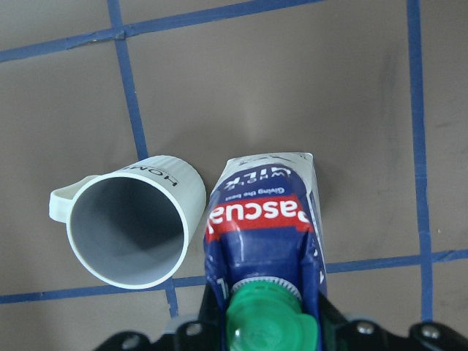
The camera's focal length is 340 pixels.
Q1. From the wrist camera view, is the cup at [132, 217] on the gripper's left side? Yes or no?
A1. yes

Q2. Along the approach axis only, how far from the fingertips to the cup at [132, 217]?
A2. roughly 6 inches

